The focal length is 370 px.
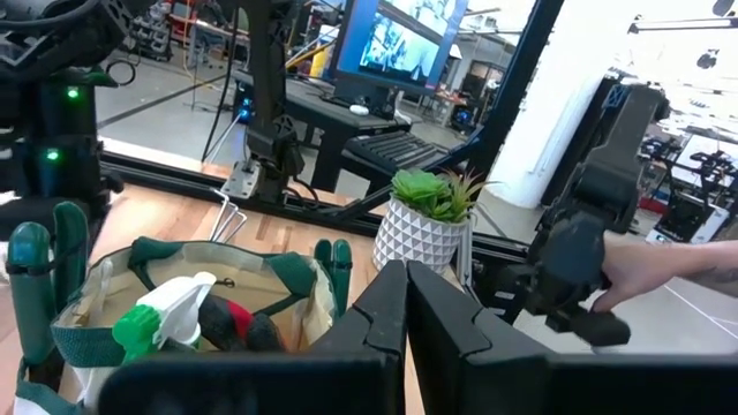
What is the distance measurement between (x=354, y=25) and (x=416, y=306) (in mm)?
936

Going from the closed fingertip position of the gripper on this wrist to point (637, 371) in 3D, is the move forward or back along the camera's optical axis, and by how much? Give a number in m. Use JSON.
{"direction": "back", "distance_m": 0.074}

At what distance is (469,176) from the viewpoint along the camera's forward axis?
667 millimetres

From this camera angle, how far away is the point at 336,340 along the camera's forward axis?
62mm

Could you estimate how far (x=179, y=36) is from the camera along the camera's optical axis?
4801 mm

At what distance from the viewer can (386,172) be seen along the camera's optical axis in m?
0.924

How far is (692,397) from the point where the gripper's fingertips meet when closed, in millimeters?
76

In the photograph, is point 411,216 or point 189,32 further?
point 189,32

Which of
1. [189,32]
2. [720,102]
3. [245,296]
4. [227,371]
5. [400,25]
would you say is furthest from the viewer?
[189,32]

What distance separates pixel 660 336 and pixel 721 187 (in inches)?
90.41

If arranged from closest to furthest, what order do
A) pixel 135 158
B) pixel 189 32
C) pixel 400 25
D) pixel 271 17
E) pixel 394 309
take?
pixel 394 309 < pixel 271 17 < pixel 135 158 < pixel 400 25 < pixel 189 32

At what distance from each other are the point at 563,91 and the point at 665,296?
205.0cm

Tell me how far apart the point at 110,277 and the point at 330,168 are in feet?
2.594

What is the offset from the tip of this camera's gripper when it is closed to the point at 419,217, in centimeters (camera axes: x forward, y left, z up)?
(44.0, -5.9, 1.0)

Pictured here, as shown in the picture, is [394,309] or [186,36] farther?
[186,36]

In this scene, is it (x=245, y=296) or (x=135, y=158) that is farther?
(x=135, y=158)

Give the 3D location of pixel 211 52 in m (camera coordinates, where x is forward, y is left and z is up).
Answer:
(4.895, 2.120, 2.091)

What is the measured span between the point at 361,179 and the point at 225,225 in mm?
496

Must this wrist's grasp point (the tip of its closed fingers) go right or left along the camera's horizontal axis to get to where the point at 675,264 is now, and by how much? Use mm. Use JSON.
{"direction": "right", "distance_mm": 329}

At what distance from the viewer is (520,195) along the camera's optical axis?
13.106 ft

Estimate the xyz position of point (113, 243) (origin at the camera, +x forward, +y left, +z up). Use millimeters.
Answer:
(471, 329, -42)

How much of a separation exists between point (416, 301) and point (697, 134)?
527.0 centimetres

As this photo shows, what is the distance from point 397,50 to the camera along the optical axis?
3.576ft

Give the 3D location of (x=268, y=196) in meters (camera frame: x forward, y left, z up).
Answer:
(0.675, 0.188, 0.026)

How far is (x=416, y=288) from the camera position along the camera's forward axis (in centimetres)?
8.8

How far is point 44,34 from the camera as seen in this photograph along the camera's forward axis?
0.981 ft

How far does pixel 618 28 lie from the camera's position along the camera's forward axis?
347.5cm
